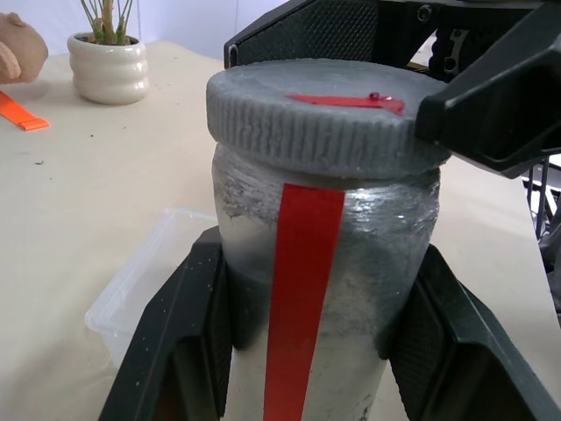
distance camera the surface at (533, 251)
Report lengths in cm.
Answer:
34.5 centimetres
What is the depth value of the jar at pixel (385, 238)? Report lengths in cm.
Answer:
5.8 centimetres
Need to know the nearer one: the surface at (424, 251) or the surface at (516, 258).
Answer:
The surface at (424, 251)
For this photo, is the surface at (122, 49) or the surface at (31, 167) closer to the camera?
Answer:
The surface at (31, 167)
Camera distance of the surface at (146, 314)? Report lengths in cm.
Answer:
6.1 centimetres
